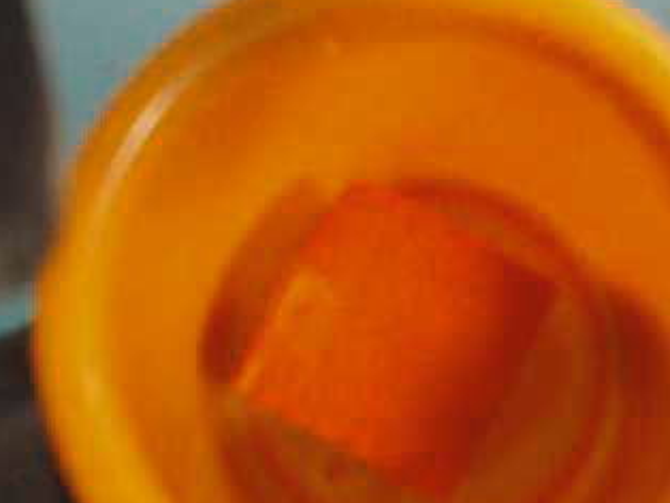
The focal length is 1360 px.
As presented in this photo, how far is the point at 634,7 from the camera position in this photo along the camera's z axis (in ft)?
0.734

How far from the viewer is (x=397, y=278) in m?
0.121

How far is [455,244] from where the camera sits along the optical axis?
12.5 centimetres

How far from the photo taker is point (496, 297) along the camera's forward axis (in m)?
0.124

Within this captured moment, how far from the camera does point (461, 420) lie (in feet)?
0.399

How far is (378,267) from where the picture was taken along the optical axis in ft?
0.408

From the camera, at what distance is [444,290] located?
0.402 ft

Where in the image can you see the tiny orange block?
[395,335]
